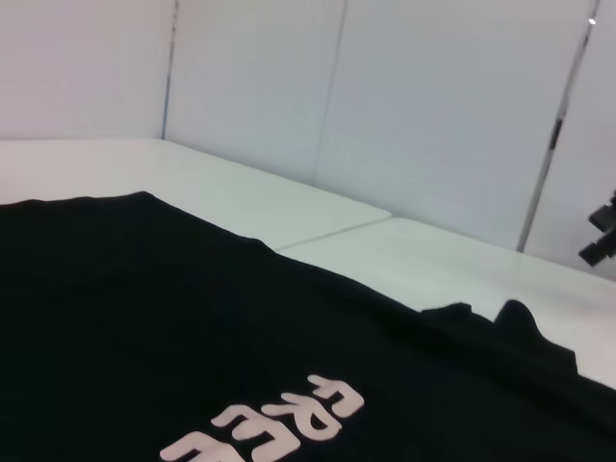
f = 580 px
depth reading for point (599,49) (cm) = 77.9
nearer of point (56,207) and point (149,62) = point (56,207)
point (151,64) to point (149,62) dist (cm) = 0.7
